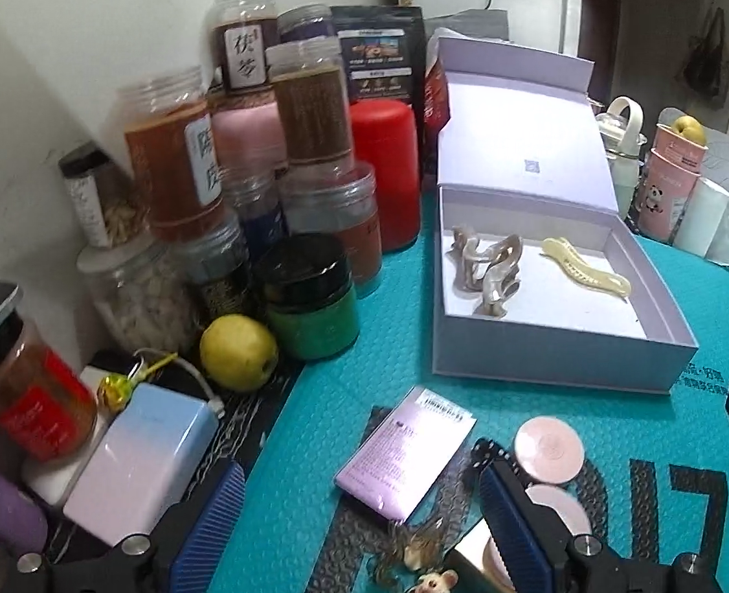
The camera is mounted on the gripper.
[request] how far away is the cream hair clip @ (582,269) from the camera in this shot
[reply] 37.9 centimetres
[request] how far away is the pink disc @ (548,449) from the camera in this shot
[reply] 21.7 centimetres
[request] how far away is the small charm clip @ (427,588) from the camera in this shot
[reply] 14.6 centimetres
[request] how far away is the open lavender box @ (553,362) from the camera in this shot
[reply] 26.9 centimetres
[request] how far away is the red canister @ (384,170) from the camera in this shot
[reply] 36.9 centimetres
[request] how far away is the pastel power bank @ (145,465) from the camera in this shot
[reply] 20.5 centimetres
